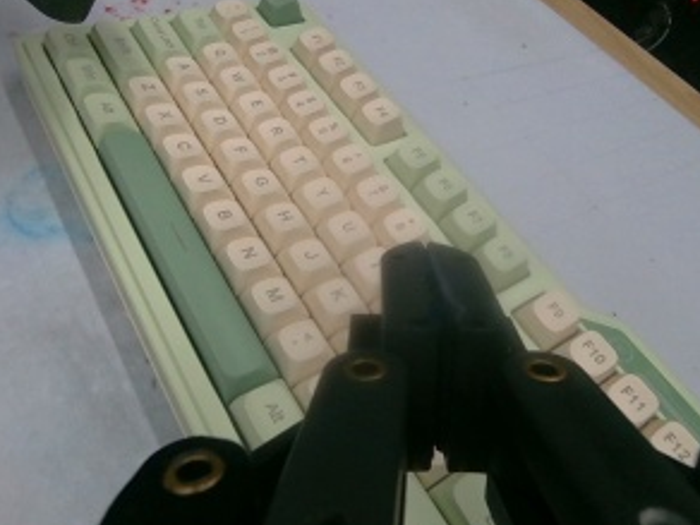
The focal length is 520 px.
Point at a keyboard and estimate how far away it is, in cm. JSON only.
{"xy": [255, 169], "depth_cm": 20.1}
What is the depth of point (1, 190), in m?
0.204
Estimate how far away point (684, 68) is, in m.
1.635
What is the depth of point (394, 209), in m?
0.204
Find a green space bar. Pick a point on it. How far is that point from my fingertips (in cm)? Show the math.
Where the fingertips would meet: pixel (423, 303), depth ≈ 11.2 cm
Green space bar: pixel (228, 348), depth ≈ 15.8 cm
Forward = object depth - fingertip depth = 15.8 - 11.2 = 4.6 cm
Right of the fingertips ≈ -5.5 cm
Down from the fingertips ≈ 1.7 cm
Total distance = √(forward² + right² + down²) = √(4.6² + (-5.5)² + 1.7²) = 7.4 cm
